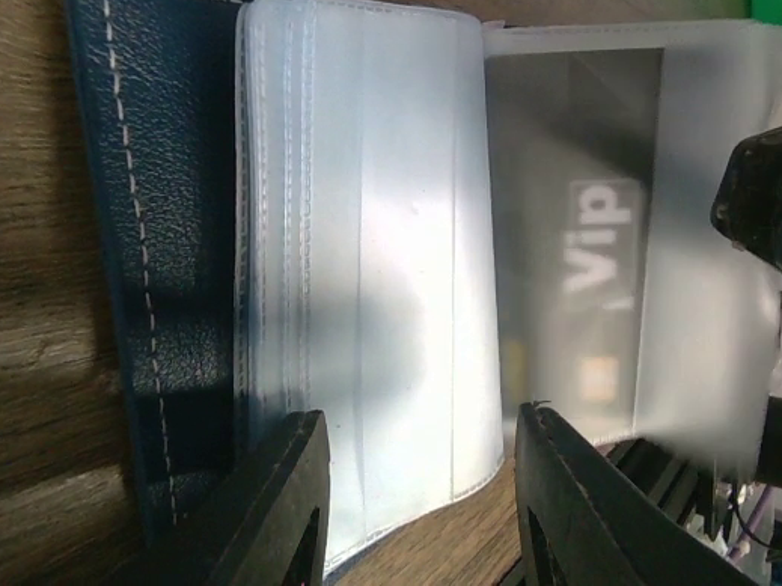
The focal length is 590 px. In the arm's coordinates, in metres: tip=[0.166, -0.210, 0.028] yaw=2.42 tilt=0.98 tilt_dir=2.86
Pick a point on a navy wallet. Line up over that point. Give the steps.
Navy wallet: pixel (149, 24)
Spot straight below the gripper: (375, 429)
Error right in the image ≈ -0.035 m
Error up in the image ≈ 0.062 m
Image right, in the arm's axes = (cos(yaw), sin(yaw)) = (cos(2.42), sin(2.42)) = (-0.751, 0.661)
Image up, in the arm's axes = (-sin(yaw), cos(yaw)) = (-0.661, -0.751)
Move = error right × image right + error up × image up = -0.035 × (-0.751, 0.661) + 0.062 × (-0.661, -0.751) = (-0.015, -0.070) m
Target = tip + move = (0.166, -0.210) + (-0.015, -0.070) = (0.151, -0.280) m
Distance to move = √((-0.015)² + (-0.070)²) = 0.072 m
Already lined up (within 0.02 m)? 0.072 ≥ 0.02, so no
